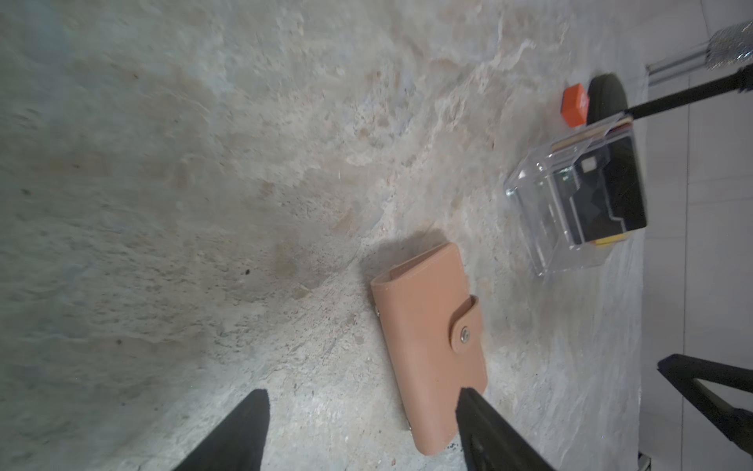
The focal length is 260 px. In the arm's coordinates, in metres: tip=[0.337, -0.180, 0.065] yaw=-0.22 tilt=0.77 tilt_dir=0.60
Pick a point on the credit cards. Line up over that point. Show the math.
Credit cards: at (611, 195)
Where the gripper would land: (308, 360)
Error right in the picture ≈ 0.260 m
Error up in the picture ≈ 0.102 m
Picture right, in the arm's axes = (cos(yaw), sin(yaw)) = (cos(-0.22), sin(-0.22)) = (0.976, -0.218)
Picture up, in the arm's axes = (-sin(yaw), cos(yaw)) = (0.218, 0.976)
Move = error right × picture right + error up × picture up = 0.260 × (0.976, -0.218) + 0.102 × (0.218, 0.976) = (0.276, 0.043) m
Goal = tip + move = (0.337, -0.180) + (0.276, 0.043) = (0.613, -0.137) m
Length of the move = √(0.276² + 0.043²) = 0.279 m
Lined up to begin with (within 0.02 m)? 0.279 ≥ 0.02, so no
